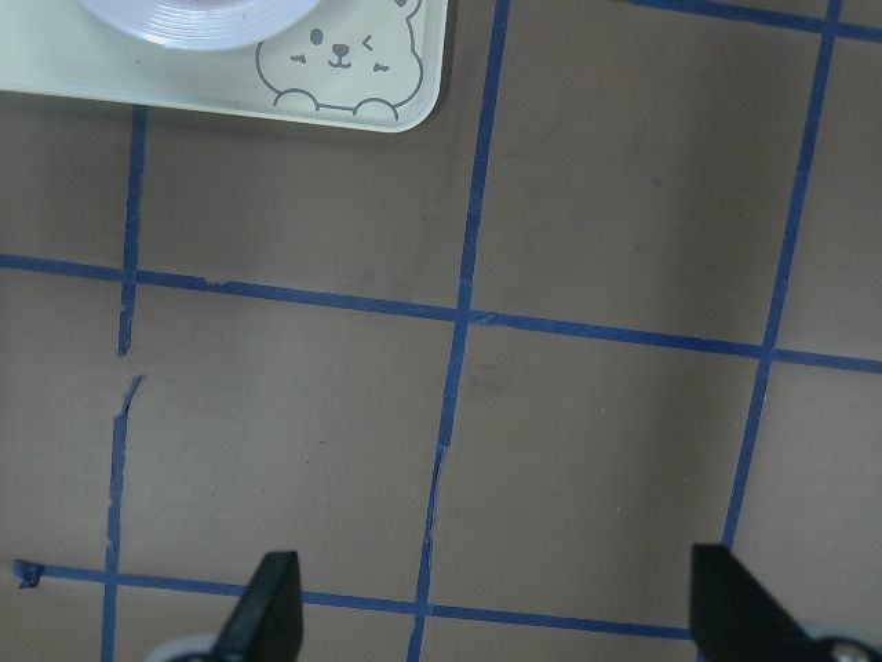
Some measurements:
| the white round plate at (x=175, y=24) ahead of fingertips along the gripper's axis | 30.0 cm. |
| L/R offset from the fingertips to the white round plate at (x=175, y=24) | Left by 19.7 cm. |
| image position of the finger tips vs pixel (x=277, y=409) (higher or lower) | Lower. |
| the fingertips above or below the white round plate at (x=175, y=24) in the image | Below. |
